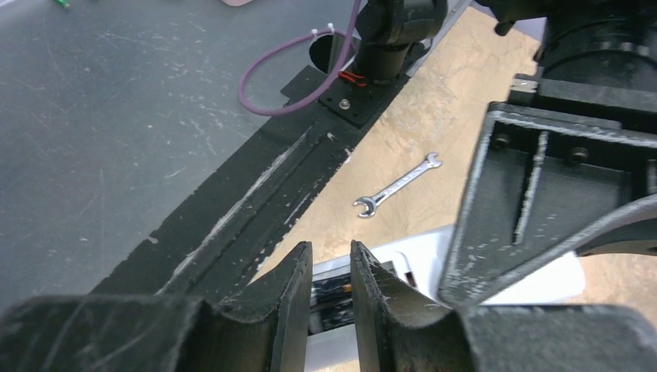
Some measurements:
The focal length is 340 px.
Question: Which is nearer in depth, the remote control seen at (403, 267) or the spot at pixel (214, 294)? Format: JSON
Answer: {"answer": "remote control seen at (403, 267)"}

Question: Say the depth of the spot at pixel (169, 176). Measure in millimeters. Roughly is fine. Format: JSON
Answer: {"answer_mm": 368}

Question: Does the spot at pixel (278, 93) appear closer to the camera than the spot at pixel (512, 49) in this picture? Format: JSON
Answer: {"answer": true}

